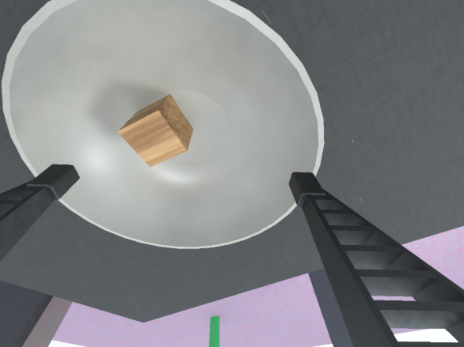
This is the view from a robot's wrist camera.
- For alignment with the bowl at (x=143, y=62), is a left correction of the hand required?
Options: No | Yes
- Yes
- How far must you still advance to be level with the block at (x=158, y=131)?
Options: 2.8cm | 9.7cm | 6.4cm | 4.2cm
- 4.2cm
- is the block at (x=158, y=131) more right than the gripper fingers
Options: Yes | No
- No
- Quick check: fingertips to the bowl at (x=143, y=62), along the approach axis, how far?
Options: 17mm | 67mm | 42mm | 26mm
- 67mm
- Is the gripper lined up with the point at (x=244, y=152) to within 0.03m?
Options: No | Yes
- No
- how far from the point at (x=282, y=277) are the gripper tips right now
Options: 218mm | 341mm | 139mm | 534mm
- 341mm
